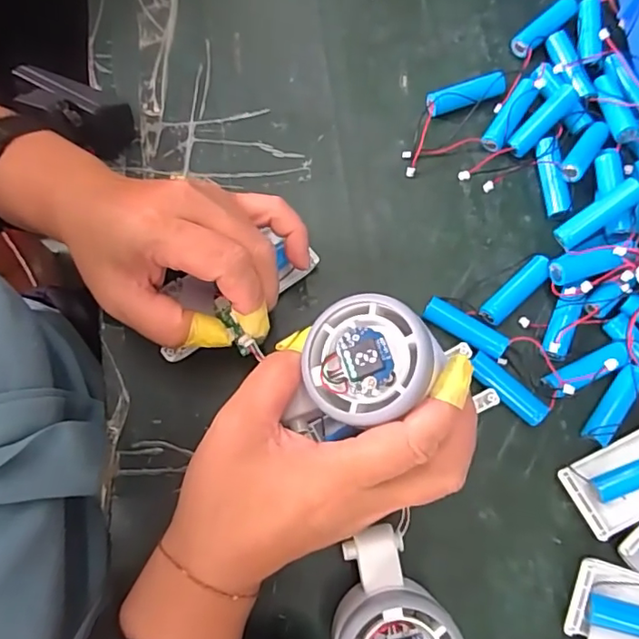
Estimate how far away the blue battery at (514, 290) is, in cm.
32.6
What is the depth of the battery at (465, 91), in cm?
35.5
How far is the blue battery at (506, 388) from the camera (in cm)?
31.4
